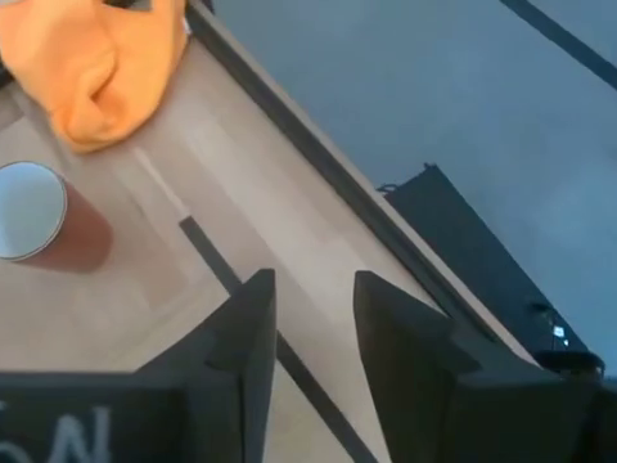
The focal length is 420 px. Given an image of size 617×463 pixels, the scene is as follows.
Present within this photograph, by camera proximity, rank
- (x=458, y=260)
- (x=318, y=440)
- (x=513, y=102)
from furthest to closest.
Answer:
(x=513, y=102)
(x=458, y=260)
(x=318, y=440)

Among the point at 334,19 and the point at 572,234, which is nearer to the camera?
the point at 572,234

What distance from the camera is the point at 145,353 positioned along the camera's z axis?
421 mm

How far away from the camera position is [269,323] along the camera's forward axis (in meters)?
0.089

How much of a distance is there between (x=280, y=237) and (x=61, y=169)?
0.285 metres

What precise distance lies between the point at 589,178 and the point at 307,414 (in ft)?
4.806

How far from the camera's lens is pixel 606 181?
4.811 ft

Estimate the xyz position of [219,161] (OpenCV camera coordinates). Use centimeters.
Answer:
(-10.7, -8.3, 49.1)

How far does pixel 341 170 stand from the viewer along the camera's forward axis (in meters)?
0.481

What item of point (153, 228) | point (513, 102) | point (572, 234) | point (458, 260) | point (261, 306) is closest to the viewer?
point (261, 306)

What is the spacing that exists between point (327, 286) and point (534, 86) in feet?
4.931

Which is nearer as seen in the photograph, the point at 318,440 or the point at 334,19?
the point at 318,440

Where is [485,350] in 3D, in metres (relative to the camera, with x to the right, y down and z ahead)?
(0.027, 0.018, 0.066)

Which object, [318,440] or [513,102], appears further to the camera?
[513,102]

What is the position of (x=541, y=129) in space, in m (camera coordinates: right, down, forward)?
(0.812, -0.358, 1.527)

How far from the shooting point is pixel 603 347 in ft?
4.267

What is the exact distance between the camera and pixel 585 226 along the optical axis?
1417mm

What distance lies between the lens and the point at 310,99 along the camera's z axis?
1563 millimetres

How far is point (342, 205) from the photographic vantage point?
1.561ft

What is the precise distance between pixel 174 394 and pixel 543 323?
88.1 centimetres

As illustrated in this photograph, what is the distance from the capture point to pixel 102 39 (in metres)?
0.520

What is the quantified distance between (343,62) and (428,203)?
957 mm

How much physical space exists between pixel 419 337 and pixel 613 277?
1.595m
